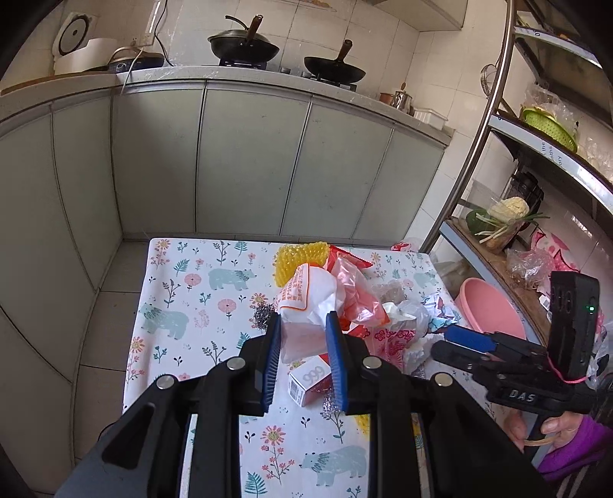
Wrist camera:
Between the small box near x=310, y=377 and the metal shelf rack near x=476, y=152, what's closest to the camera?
The small box.
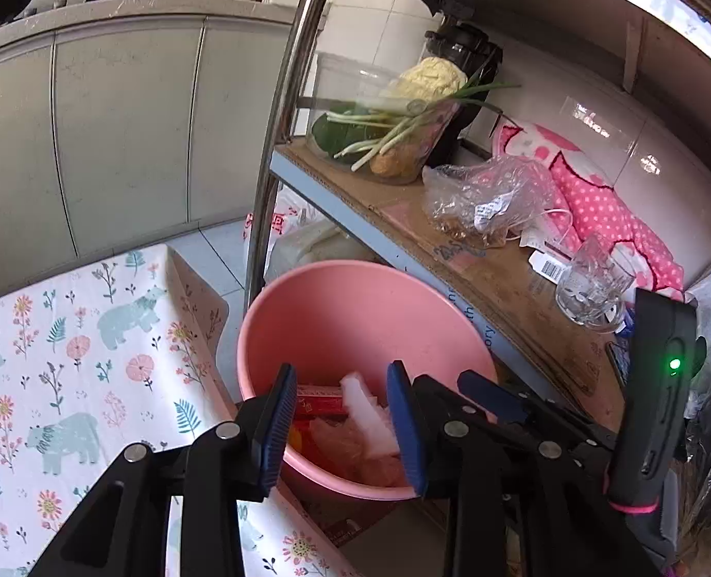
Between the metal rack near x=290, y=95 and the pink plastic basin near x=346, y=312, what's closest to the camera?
The pink plastic basin.
